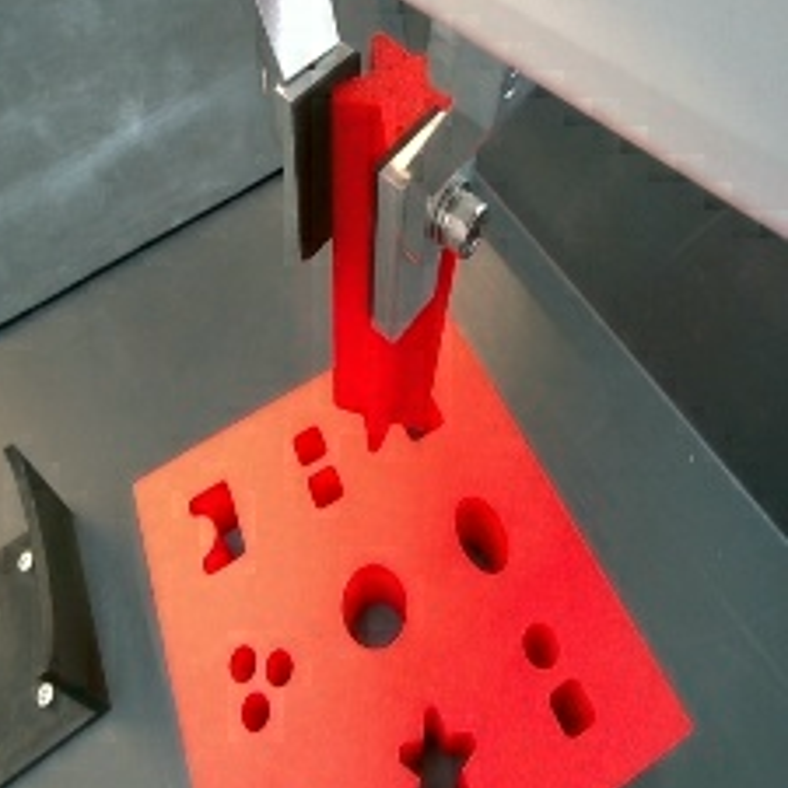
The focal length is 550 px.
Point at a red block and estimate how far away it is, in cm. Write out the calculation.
Pixel: (516, 663)
Edge pixels: (187, 746), (573, 526)
Span in the image = sqrt((573 - 187)^2 + (746 - 526)^2) = 444 px
Actual span: about 22.3 cm
Depth = focal length * actual span / span in the image = 550 * 22.3 / 444 = 27.6 cm
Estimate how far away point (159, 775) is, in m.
0.32
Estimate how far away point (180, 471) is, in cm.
34.5
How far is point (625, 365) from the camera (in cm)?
40.1
